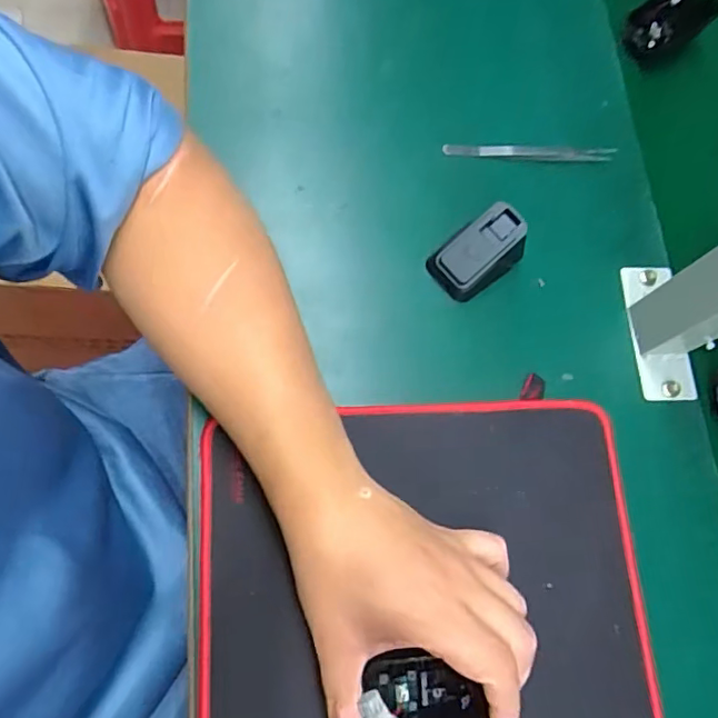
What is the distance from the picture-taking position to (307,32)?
498 mm

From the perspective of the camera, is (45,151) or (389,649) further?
(389,649)

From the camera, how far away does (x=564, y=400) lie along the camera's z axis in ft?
1.37

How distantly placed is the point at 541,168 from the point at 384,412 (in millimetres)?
225

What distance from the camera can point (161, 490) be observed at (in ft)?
1.57

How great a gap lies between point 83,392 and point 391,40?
391 millimetres

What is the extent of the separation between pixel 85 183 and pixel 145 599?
0.891 ft

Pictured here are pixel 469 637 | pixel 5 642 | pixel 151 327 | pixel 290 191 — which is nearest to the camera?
pixel 5 642

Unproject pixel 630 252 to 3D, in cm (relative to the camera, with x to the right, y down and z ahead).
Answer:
(20.0, -7.8, 45.6)

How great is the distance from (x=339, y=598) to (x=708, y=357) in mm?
303

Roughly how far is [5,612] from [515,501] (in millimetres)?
284

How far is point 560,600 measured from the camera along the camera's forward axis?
379 millimetres

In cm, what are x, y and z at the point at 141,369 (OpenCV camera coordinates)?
(-19.0, 0.9, 54.2)

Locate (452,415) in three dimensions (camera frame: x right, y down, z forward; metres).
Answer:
(0.062, 0.037, 0.408)

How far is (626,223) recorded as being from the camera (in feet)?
1.51

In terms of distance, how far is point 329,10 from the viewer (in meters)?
0.51

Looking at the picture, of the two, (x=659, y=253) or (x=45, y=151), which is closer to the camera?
(x=45, y=151)

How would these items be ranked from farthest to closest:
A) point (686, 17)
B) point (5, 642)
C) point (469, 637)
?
1. point (686, 17)
2. point (469, 637)
3. point (5, 642)

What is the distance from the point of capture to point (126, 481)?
1.532 feet

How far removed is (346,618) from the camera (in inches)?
12.50

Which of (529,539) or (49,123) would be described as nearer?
(49,123)

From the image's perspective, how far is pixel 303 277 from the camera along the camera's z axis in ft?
1.41

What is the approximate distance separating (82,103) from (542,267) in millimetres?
313
